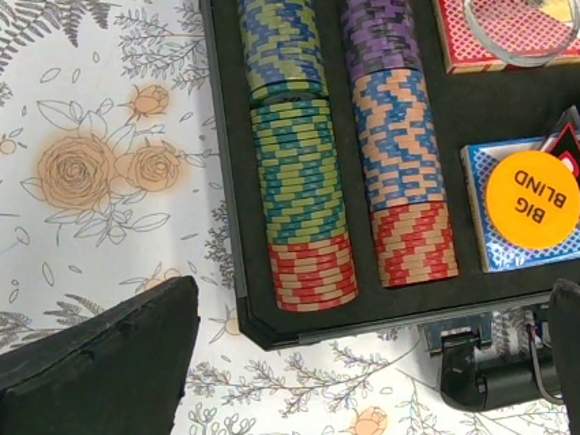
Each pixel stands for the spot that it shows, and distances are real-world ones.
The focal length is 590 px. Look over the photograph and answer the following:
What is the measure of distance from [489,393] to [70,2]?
32.3 cm

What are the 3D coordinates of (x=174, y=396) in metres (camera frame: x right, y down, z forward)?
(-0.026, 0.040, 0.138)

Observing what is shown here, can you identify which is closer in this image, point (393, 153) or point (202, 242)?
point (393, 153)

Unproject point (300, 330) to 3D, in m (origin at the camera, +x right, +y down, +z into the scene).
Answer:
(0.006, 0.053, 0.278)

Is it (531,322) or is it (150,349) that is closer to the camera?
(150,349)

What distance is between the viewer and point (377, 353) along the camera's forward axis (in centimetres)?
33.0

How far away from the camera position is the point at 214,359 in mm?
327

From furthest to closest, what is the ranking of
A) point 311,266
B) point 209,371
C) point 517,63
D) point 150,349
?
point 209,371 → point 517,63 → point 311,266 → point 150,349

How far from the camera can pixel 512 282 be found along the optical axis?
11.20 inches

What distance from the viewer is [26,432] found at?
3.30 inches

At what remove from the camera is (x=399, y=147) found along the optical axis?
0.913 feet

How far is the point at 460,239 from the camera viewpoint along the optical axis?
0.935 ft

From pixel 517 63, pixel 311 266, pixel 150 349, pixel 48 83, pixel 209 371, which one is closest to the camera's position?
pixel 150 349

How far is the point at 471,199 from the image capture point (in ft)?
0.932

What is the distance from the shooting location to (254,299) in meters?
0.283

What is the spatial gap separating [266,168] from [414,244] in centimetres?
7.9

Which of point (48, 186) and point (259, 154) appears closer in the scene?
point (259, 154)

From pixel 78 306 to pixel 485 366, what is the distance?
0.745 feet

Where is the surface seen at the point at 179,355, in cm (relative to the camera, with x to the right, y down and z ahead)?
(-2.5, 3.2, 14.1)

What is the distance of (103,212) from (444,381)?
0.206 m

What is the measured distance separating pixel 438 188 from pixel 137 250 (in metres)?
0.167

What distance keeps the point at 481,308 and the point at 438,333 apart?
0.025 m

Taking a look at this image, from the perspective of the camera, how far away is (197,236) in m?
0.337
